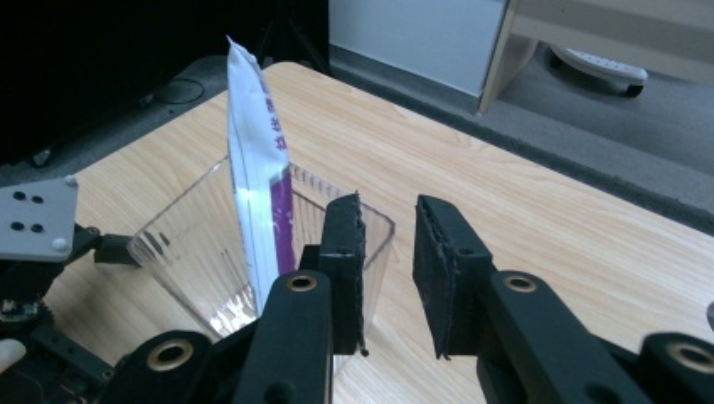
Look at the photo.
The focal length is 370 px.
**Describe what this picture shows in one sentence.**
A black two-jawed gripper reaches over a light wood-grain table where a white and purple packet stands in a clear ribbed plastic container.

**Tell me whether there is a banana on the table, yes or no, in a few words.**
No, there's no banana.

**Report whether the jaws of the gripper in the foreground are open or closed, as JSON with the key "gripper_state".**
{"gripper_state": "open"}

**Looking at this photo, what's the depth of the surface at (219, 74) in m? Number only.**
1.670

